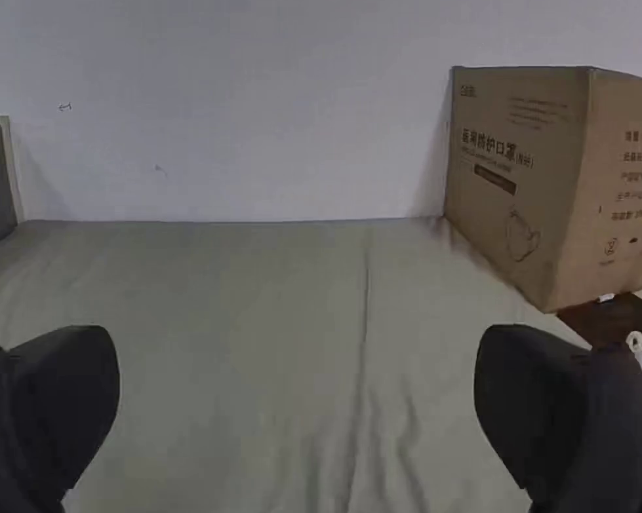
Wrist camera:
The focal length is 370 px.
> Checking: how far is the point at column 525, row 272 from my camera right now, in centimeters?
The camera is 78 centimetres from the point at column 525, row 272.
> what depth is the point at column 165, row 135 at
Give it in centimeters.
About 103 centimetres.
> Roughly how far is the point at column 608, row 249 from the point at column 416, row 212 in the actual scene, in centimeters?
Roughly 66 centimetres in a straight line.
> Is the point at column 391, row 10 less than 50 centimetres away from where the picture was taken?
no
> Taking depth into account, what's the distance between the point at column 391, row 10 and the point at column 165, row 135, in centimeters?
Looks like 80 centimetres.
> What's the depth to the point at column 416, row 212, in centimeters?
The camera is 122 centimetres from the point at column 416, row 212.
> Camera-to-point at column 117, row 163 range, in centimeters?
105 centimetres or so.
